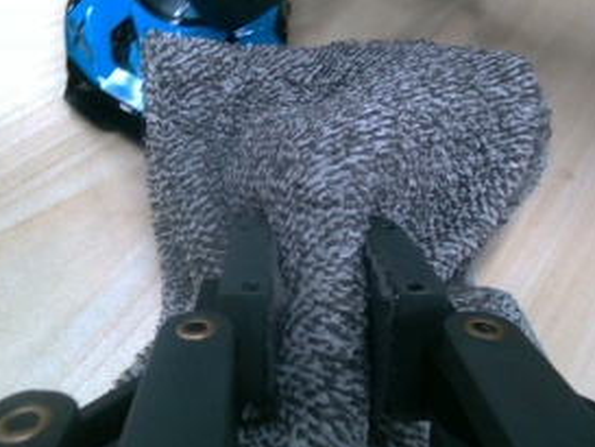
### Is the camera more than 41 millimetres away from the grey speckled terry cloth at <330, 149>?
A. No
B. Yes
B

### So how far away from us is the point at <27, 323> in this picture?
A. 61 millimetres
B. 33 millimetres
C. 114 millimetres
C

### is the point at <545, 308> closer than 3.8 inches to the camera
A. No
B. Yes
A

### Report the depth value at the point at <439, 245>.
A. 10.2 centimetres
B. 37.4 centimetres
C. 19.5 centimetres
A

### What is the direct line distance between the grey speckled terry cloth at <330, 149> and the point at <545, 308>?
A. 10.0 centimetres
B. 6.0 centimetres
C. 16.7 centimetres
A

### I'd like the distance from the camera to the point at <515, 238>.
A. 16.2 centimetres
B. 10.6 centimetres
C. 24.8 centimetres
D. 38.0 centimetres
A

